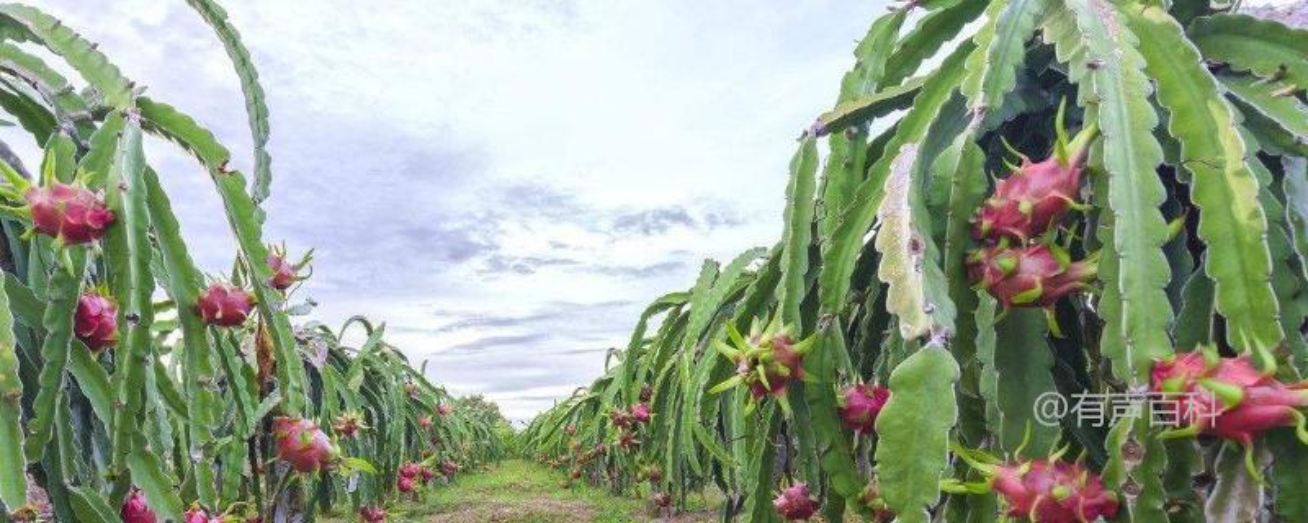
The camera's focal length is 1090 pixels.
(1) Compute the real length of the red dragon fruit @ column 1029, row 273. [mm] A rough figure will do.
Solution: Roughly 130 millimeters.
(2) What's the range from the camera to the red dragon fruit @ column 1029, row 273? [mm] A rough figure will do.
Solution: Roughly 1113 millimeters.
